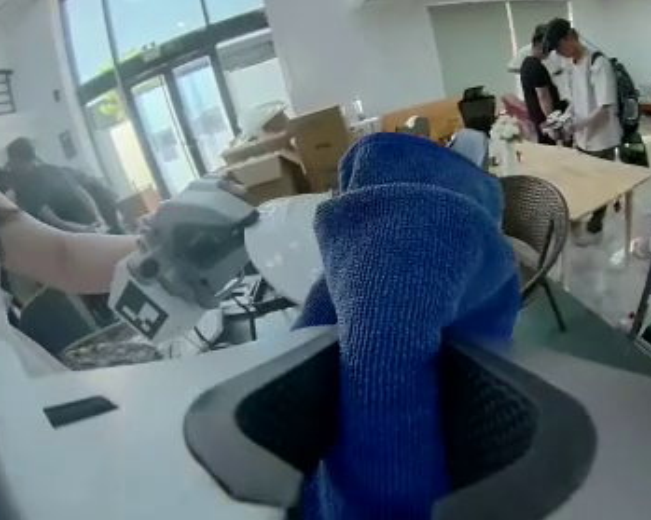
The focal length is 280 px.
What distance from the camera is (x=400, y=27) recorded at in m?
3.028

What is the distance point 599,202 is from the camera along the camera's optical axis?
0.880m

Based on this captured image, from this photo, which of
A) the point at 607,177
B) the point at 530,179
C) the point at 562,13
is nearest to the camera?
the point at 530,179

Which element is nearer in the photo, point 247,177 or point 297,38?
point 247,177

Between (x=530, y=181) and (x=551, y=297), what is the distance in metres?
0.508

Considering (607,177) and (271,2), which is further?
(271,2)

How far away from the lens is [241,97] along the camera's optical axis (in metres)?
3.828

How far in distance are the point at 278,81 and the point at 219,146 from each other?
4.581 feet

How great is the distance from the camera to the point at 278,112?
127.85 inches

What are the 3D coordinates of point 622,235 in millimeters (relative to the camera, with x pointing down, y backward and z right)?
(-39, -1447, 2254)

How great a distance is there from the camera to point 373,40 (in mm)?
3147

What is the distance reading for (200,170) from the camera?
14.486 ft

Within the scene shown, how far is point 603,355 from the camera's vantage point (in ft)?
2.699

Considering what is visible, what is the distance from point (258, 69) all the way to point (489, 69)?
375.6 centimetres

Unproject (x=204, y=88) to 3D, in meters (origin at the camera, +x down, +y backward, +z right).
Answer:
(-2.472, -3.769, -1.987)

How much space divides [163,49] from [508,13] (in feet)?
18.595

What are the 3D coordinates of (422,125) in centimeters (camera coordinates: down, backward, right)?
(-175.6, -326.1, 124.8)

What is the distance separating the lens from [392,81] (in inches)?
136.01

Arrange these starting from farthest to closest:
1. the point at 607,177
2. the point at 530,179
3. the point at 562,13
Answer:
the point at 562,13 → the point at 607,177 → the point at 530,179

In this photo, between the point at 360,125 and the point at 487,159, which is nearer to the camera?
the point at 487,159

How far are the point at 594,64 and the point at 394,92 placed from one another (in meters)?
2.992

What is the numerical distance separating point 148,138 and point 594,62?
560.4 cm

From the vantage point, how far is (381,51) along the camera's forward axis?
323.3cm
